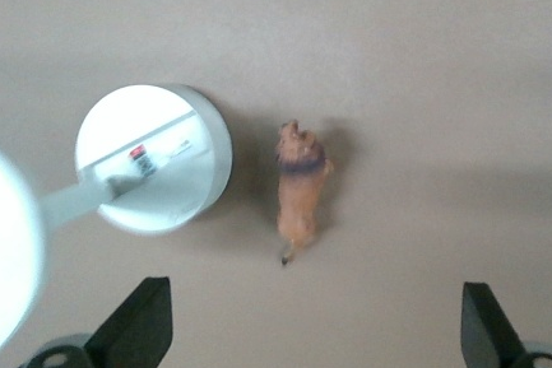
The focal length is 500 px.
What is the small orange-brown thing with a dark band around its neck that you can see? A toy animal
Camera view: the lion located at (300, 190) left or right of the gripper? Left.
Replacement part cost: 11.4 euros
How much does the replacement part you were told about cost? 11.4 euros
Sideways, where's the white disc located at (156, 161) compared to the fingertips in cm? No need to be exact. 14 cm to the left.
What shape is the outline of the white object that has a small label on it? Round
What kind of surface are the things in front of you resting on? They are on a plain, pale beige surface.
